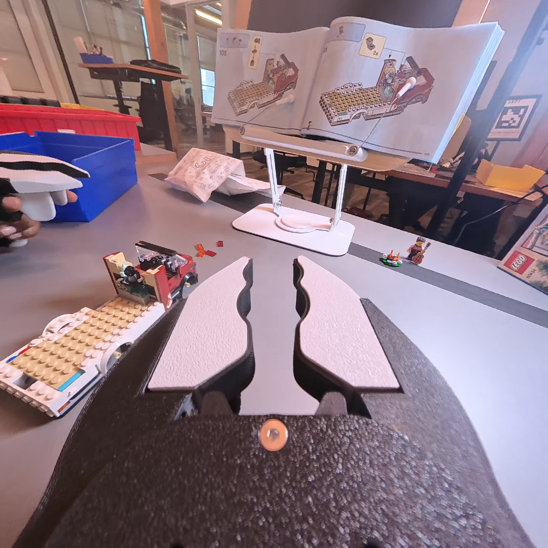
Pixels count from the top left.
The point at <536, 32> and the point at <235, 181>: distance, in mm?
1111
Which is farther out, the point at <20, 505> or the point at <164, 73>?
point at <164, 73>
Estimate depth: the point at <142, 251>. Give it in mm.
259
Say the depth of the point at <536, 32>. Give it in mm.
742
